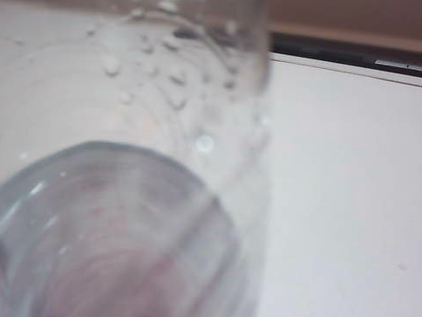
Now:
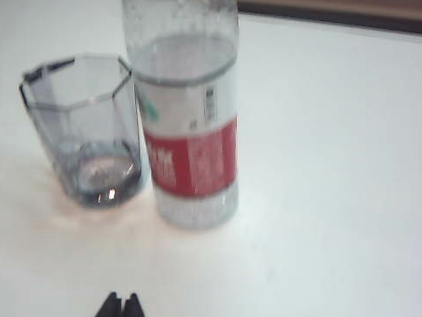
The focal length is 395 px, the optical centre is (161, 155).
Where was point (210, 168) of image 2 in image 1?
out of view
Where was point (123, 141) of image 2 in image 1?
out of view
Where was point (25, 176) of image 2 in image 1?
out of view
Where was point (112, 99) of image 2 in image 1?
out of view
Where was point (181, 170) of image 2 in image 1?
out of view
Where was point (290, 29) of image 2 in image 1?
[298, 74]
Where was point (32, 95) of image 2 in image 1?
out of view
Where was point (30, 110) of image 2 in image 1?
out of view
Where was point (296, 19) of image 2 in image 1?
[304, 59]
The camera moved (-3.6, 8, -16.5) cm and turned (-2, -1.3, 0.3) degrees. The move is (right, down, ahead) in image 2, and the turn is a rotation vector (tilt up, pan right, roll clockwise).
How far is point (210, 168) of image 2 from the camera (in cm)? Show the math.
Same point in image 1: out of view, so can't triangulate
Depth ≈ 24.9 cm
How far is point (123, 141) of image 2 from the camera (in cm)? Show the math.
Same point in image 1: out of view, so can't triangulate
Depth ≈ 28.6 cm
